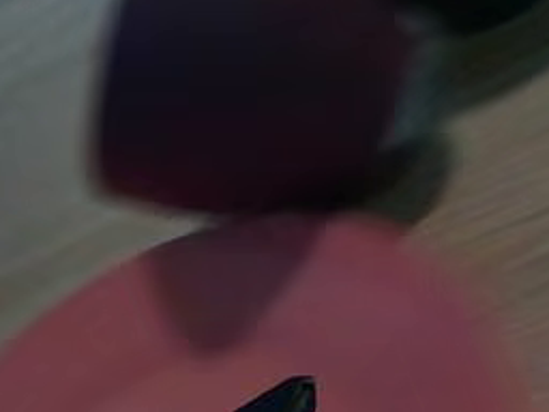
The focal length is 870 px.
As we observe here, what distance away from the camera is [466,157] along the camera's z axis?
23.0cm

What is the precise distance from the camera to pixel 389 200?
0.235m

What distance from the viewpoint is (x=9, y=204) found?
15.83 inches

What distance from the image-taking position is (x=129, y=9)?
8.12 inches

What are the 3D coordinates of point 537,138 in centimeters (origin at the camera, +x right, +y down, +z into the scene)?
(6.7, -1.7, 22.0)

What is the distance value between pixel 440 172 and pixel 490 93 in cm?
2.9

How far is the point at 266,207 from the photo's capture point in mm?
249

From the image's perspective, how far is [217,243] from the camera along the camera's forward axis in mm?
247

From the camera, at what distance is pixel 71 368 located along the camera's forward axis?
250 millimetres

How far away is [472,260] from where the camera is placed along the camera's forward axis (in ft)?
0.669

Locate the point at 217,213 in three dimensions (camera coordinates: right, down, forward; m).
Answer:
(-0.015, 0.002, 0.253)

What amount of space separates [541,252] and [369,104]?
0.069 metres

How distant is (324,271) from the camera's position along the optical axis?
217 millimetres

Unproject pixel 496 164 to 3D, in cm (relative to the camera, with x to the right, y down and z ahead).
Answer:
(5.7, -1.1, 22.2)
